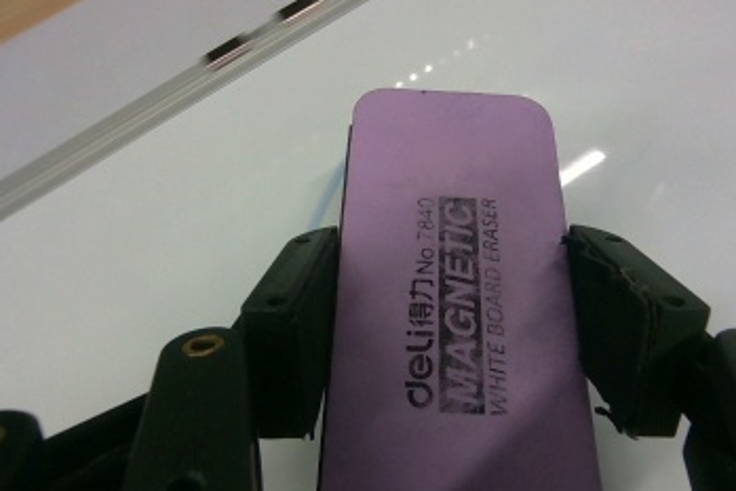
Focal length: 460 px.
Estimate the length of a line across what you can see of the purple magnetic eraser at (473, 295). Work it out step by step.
True size ≈ 4.4 cm
Opposite edges: (338, 295), (570, 295)
Size in pixels = 570 − 338 = 232 px
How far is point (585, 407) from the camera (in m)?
0.079
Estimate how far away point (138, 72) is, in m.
0.200
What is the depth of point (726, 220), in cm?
12.7
